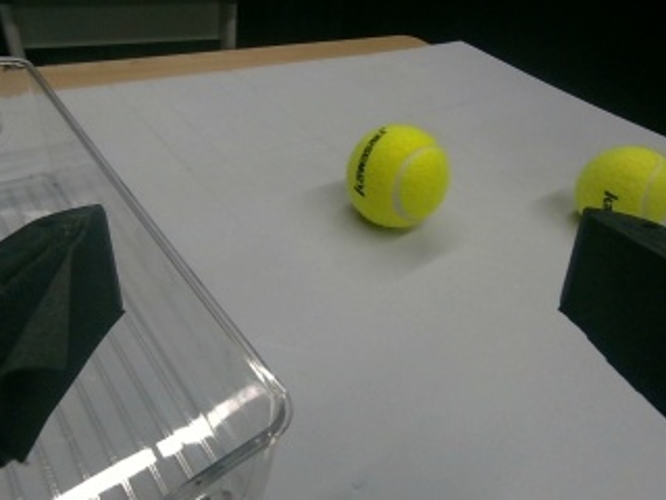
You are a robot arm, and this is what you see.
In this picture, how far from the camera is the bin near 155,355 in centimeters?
roughly 20.1 cm
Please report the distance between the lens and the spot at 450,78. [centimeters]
roughly 57.0 cm
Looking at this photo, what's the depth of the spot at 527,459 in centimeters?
roughly 19.9 cm
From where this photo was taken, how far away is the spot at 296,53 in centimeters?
roughly 58.0 cm
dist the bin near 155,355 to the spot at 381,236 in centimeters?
roughly 16.0 cm
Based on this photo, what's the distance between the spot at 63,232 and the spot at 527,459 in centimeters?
roughly 20.5 cm
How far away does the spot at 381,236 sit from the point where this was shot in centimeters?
roughly 30.0 cm
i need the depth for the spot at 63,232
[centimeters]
roughly 7.2 cm
